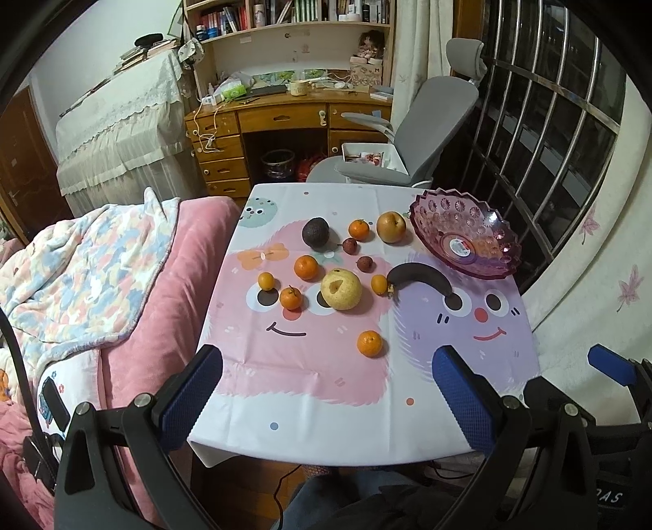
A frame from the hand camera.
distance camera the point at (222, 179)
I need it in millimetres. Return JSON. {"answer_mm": 1471}
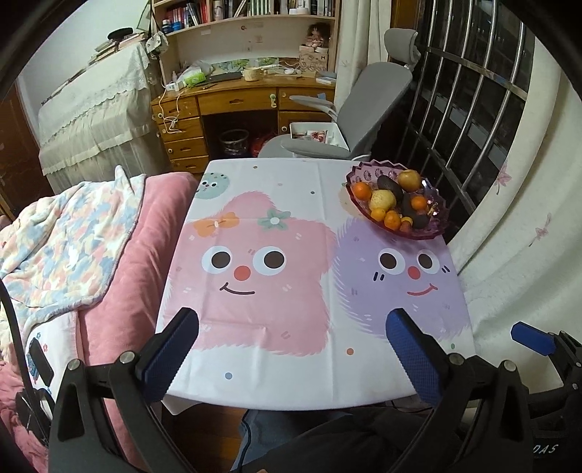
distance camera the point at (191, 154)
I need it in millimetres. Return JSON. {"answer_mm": 1404}
